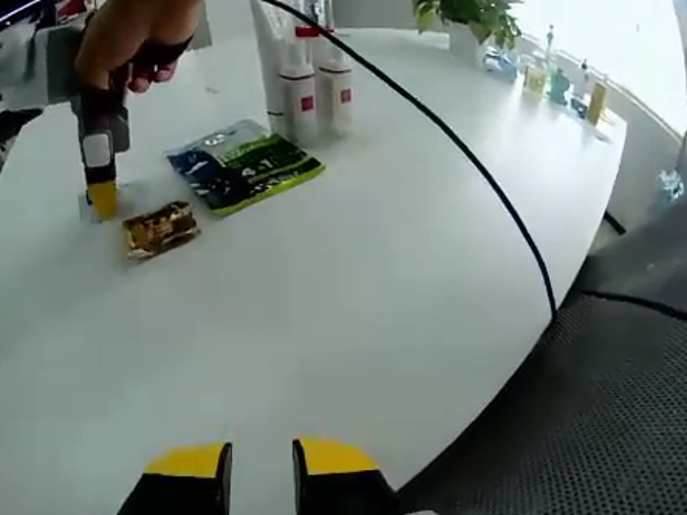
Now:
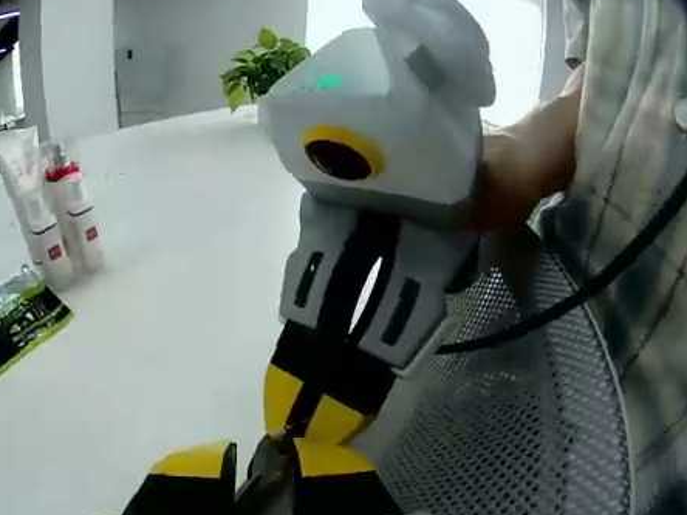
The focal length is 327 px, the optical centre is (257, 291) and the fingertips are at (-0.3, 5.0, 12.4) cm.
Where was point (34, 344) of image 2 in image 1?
[277, 188]
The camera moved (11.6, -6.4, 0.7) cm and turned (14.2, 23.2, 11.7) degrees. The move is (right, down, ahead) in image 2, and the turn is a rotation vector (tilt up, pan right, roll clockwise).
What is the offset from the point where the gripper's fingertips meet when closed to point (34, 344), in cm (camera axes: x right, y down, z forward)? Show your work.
Same point in image 1: (277, 188)
Lens distortion: too large to triangulate
Estimated depth ≈ 26.8 cm
Right of the camera ≈ -22.3 cm
Down from the camera ≈ 5.3 cm
Offset = (right, down, depth) − fingertips = (-22.3, 5.3, 26.8) − (-0.3, 5.0, 12.4) = (-22.0, 0.3, 14.4) cm
Between the fingers? no
